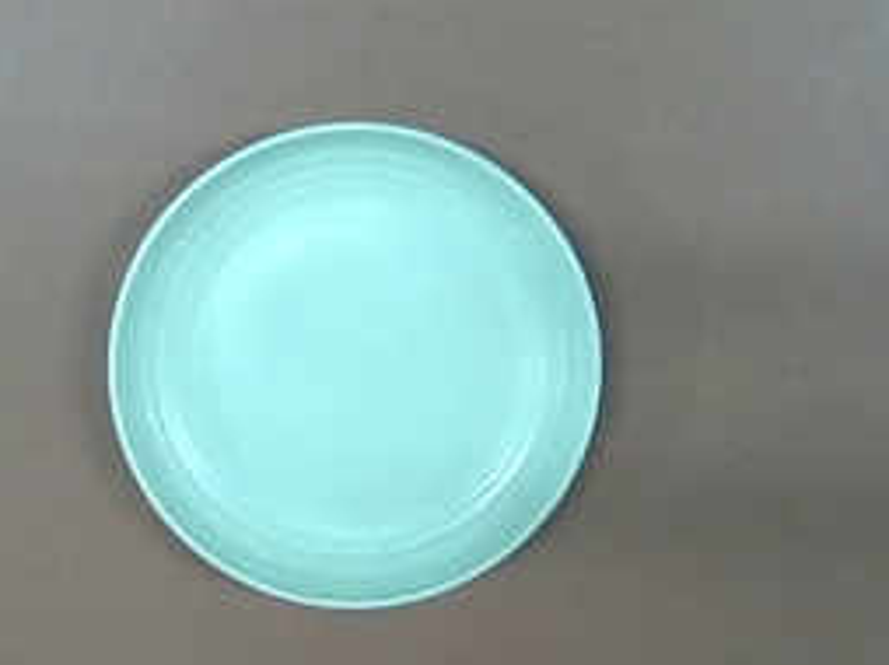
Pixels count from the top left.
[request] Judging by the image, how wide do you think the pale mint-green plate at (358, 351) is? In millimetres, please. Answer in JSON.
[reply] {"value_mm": 199}
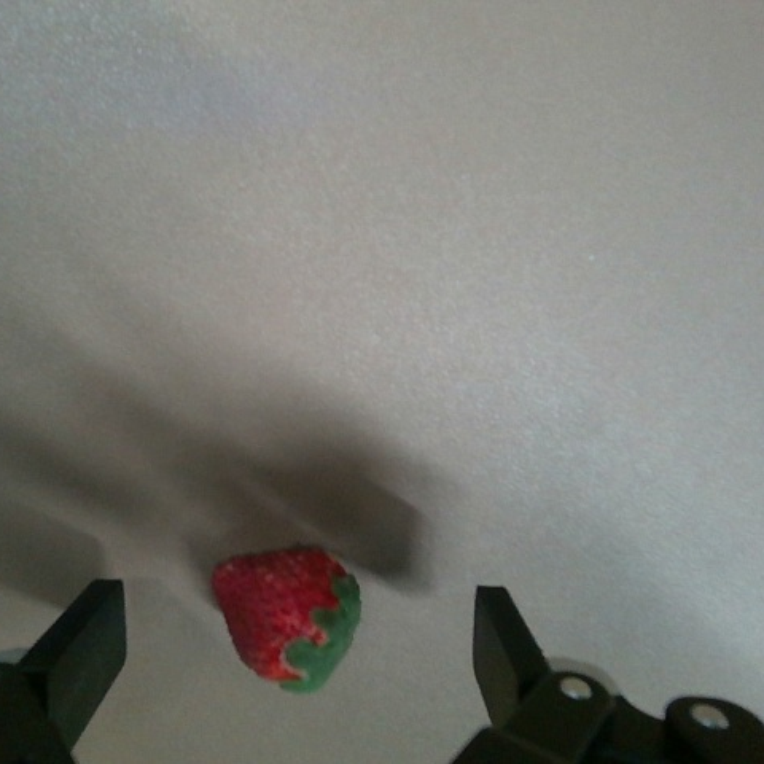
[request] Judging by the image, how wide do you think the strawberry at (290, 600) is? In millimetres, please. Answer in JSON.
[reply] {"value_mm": 29}
